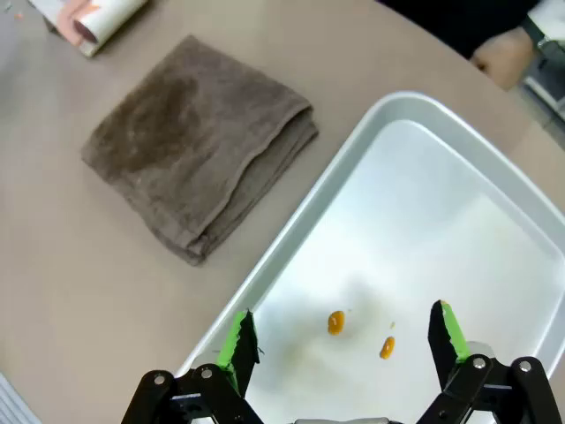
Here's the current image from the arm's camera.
<question>I'd like the distance from the camera to point (233,282). (Unit: inches) Tell me briefly.</question>
<answer>Approximately 9.6 in.</answer>
<question>What distance is the silver tray near (493,195) from the camera at, in inches? Tell me briefly.</question>
<answer>The camera is 9.7 in from the silver tray near (493,195).</answer>
<question>Camera-to-point (374,215) range, in inches? Tell me briefly.</question>
<answer>Roughly 9.8 in.</answer>
<question>distance camera point (514,85)
(Unit: inches) Tell me briefly.</question>
<answer>12.9 in from the camera.</answer>
<question>How far does point (339,325) lie from the point of view of this shot, in inches? Tell me briefly.</question>
<answer>9.3 in from the camera.</answer>
<question>What is the distance between the camera and point (213,178), in inches? Tell me briefly.</question>
<answer>The camera is 9.5 in from point (213,178).</answer>
<question>Can you tell how far point (441,174) is from the camera, in inches? Tell me briefly.</question>
<answer>9.9 in from the camera.</answer>
